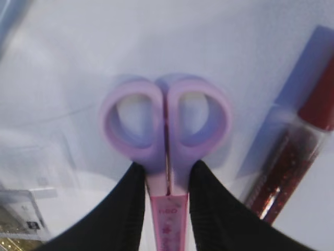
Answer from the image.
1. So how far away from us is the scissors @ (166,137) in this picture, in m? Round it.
Roughly 0.11m from the viewpoint.
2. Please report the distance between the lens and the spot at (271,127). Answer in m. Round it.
Approximately 0.11m.
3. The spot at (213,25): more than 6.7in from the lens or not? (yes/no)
no
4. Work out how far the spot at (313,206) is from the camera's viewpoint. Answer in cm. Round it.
About 13cm.
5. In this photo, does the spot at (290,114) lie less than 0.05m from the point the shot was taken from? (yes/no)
no
